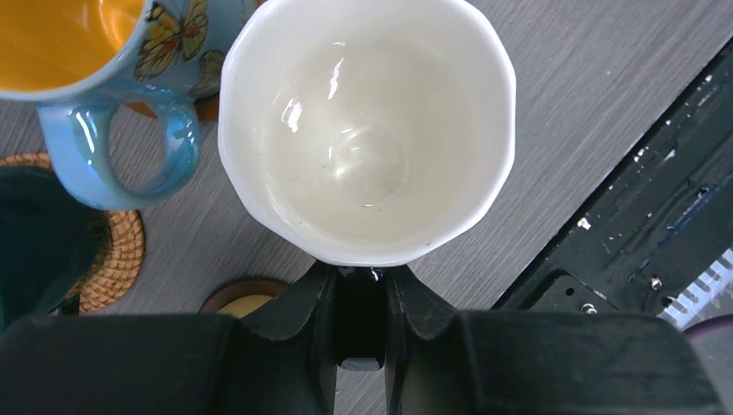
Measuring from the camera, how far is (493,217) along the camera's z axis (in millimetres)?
251

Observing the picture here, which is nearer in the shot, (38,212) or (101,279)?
(38,212)

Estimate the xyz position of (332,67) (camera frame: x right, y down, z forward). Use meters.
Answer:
(-0.009, -0.040, 0.105)

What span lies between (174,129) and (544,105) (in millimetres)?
215

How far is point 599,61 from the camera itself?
0.741 ft

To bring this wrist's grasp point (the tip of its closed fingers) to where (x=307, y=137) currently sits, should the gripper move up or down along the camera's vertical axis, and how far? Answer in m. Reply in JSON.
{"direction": "up", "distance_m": 0.039}

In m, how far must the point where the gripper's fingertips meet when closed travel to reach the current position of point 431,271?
0.12

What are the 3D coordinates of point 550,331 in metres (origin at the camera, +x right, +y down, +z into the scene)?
(0.016, 0.011, 0.033)

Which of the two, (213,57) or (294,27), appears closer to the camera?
(294,27)

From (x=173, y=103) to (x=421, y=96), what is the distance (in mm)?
130

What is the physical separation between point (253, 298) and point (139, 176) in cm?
10.5

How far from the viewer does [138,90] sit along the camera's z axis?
0.415 feet

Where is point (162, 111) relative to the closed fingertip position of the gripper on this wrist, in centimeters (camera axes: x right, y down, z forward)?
(-9.7, -6.6, 3.2)

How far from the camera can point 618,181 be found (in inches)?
9.73

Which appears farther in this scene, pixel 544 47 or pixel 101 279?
pixel 101 279

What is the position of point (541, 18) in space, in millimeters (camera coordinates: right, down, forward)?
(103, -112, 217)

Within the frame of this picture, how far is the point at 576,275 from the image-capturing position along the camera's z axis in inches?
10.36

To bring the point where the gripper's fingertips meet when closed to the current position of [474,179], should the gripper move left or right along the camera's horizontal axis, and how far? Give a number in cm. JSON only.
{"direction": "right", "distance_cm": 3.2}

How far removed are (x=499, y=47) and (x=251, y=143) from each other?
69 mm

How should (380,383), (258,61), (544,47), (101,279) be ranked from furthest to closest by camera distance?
(380,383), (101,279), (544,47), (258,61)

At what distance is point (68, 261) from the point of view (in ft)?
0.64

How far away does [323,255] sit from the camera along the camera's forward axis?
0.321ft

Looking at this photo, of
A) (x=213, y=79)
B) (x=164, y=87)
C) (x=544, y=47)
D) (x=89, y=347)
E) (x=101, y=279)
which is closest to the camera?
(x=89, y=347)

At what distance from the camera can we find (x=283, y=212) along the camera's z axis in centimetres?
10.2

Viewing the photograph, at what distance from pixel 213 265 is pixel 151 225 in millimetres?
47

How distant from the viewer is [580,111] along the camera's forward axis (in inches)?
9.20

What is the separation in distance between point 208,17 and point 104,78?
4.9 centimetres
